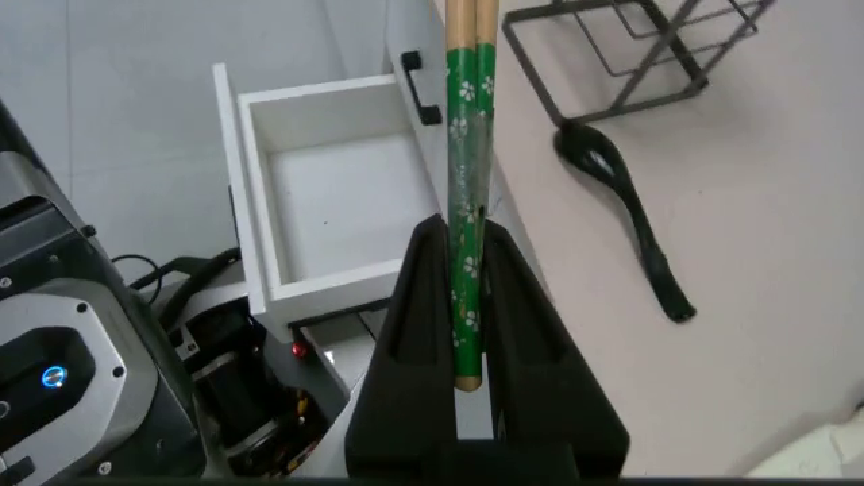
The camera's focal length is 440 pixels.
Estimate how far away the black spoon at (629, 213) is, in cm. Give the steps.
Real span ≈ 16.9 cm
Opposite edges: (568, 121), (695, 312)
Span in pixels = √((695 - 568)² + (312 - 121)²) = 229 px
Distance = focal length · real span / span in pixels = 440 · 16.9 / 229 = 32.5 cm
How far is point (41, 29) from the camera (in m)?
1.247
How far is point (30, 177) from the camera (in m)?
0.341
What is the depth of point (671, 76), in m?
0.391
